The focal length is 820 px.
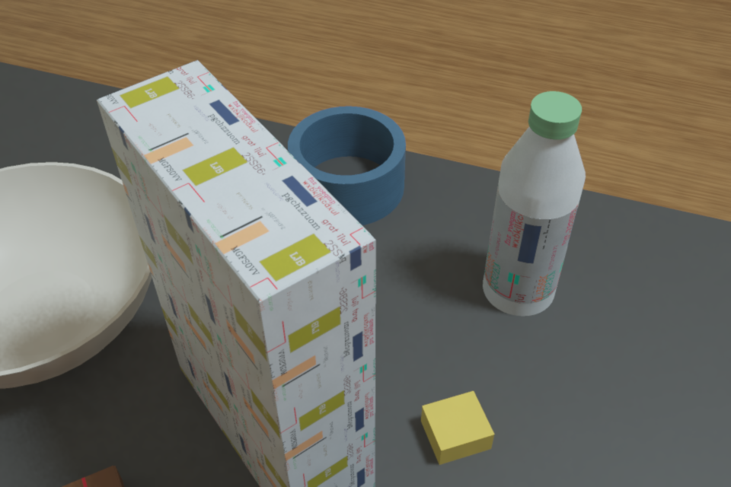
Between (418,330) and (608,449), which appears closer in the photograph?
(608,449)

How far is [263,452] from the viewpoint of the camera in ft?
1.468

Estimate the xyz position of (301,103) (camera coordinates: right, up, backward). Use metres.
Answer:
(-0.139, 0.308, -1.788)

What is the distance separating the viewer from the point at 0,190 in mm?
621

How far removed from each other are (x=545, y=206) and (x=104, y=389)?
320 mm

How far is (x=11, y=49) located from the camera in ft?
6.344

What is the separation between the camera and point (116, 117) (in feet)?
1.264

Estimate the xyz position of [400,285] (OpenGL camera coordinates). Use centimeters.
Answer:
(2.6, -3.2, -61.9)

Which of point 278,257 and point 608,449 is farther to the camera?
point 608,449

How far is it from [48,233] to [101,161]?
10.4cm

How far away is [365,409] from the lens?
0.423 metres

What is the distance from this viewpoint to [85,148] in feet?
2.389

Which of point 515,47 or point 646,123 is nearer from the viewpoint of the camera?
point 646,123

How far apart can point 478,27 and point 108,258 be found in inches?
60.47

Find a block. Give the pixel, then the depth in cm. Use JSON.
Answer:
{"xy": [457, 428], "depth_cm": 51.6}

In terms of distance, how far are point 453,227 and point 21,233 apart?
0.338 metres

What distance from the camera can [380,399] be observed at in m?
0.552

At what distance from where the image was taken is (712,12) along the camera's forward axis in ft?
6.620
